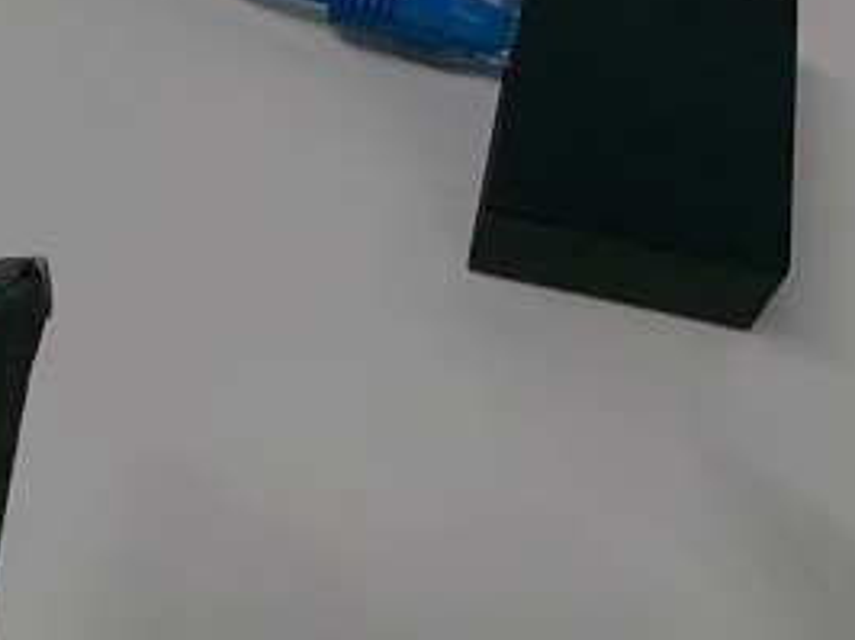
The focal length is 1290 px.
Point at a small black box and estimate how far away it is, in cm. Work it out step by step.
Location: (641, 155)
Edge pixels: (499, 100), (791, 162)
Size in the image = sqrt((791 - 499)^2 + (162 - 100)^2) = 299 px
Actual size: about 3.9 cm
Distance = focal length * actual size / size in the image = 1290 * 3.9 / 299 = 16.8 cm
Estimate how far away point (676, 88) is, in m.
0.175
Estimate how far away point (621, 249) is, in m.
0.164
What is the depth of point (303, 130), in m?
0.190
